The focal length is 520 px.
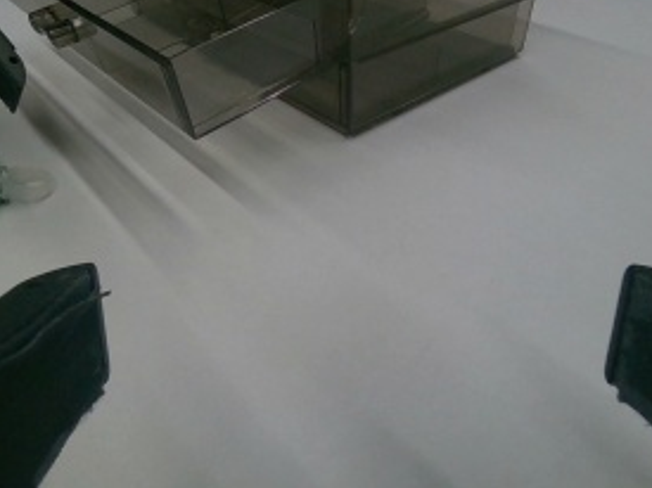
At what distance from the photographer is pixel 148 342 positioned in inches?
6.19

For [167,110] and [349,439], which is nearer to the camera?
[349,439]

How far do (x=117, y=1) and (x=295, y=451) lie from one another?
0.334m

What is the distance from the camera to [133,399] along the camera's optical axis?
0.468ft

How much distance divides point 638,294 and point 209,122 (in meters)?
0.150

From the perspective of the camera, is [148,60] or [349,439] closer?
[349,439]

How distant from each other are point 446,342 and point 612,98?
18.3 centimetres

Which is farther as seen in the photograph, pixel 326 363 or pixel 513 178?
pixel 513 178

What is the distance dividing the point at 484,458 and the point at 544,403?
24 millimetres

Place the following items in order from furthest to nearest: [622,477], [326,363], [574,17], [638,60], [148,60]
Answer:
1. [574,17]
2. [638,60]
3. [148,60]
4. [326,363]
5. [622,477]

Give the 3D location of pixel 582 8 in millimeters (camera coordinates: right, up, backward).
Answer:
(173, 160, -353)

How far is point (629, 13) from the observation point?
34.6 centimetres

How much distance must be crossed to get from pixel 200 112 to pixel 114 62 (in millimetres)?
55

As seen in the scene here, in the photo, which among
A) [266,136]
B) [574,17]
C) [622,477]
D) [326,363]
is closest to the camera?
[622,477]

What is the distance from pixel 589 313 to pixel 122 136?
8.42 inches

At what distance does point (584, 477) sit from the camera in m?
0.125

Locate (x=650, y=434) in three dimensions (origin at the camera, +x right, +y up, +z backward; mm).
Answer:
(83, -49, -133)

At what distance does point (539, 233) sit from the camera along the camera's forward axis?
190 mm

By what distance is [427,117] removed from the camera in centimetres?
25.3

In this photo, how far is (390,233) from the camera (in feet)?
0.628

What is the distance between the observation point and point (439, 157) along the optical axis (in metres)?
0.227

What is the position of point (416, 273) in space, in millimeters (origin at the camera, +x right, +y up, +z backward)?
(30, -10, -176)

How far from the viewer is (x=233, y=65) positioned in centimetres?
18.4
